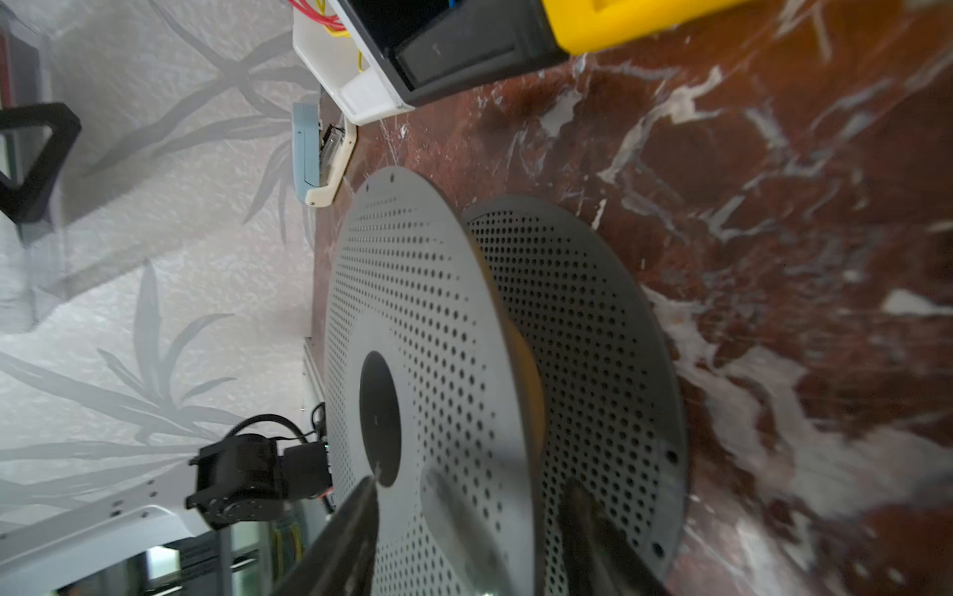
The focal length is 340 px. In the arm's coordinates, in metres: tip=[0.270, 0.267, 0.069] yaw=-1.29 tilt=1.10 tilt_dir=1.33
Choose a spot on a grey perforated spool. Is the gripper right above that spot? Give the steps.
Grey perforated spool: pixel (580, 313)
Spot straight below the gripper: (460, 492)
Gap right in the picture ≈ -0.011 m (measured parallel to the ground, though from here the point appears right of the landing spot)
Gap up in the picture ≈ 0.045 m
Picture right, in the arm's axes = (cos(yaw), sin(yaw)) = (cos(-1.29), sin(-1.29)) = (0.277, -0.961)
Picture up, in the arm's axes = (-sin(yaw), cos(yaw)) = (0.961, 0.277)
Move = gap right × picture right + gap up × picture up = -0.011 × (0.277, -0.961) + 0.045 × (0.961, 0.277) = (0.040, 0.023) m
Target = tip + move = (0.270, 0.267) + (0.040, 0.023) = (0.310, 0.290) m
Distance to move = √(0.040² + 0.023²) = 0.046 m
Lined up (within 0.02 m)? 0.046 ≥ 0.02, so no
